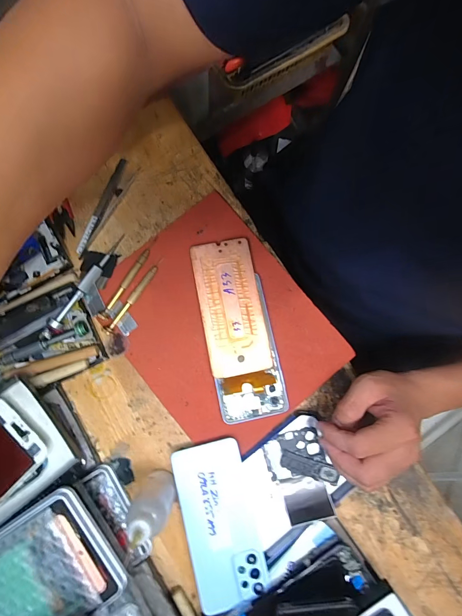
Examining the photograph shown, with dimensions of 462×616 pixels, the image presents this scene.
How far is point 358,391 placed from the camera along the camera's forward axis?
1.028 ft

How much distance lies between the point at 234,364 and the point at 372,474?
16.4 centimetres

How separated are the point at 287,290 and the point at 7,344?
1.038 ft

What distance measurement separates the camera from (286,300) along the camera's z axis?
371 mm

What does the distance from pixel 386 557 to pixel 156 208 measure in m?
0.47

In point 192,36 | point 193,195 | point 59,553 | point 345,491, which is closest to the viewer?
point 192,36

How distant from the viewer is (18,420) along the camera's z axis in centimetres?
30.2

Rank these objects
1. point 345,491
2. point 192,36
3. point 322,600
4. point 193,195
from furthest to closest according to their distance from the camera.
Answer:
point 193,195 > point 345,491 > point 322,600 > point 192,36

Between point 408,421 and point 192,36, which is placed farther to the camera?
point 408,421

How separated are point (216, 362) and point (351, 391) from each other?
0.466 ft

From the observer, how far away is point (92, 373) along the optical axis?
0.35 metres

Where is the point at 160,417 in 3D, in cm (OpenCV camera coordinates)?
(-7.9, 12.2, 35.6)

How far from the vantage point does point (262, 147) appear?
858 millimetres

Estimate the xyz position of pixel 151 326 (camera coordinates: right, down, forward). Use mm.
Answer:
(-90, 21, 362)

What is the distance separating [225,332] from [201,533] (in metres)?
0.21

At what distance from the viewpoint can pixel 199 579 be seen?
0.32m

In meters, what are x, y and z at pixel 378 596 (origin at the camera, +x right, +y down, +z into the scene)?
(0.138, 0.271, 0.300)

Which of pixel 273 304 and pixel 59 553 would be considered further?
pixel 273 304

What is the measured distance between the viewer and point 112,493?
32.9 centimetres

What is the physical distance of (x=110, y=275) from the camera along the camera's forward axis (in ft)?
1.22

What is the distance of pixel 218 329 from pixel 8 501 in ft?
0.82

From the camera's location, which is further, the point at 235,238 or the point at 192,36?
the point at 235,238

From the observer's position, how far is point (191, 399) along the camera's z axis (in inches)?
13.96
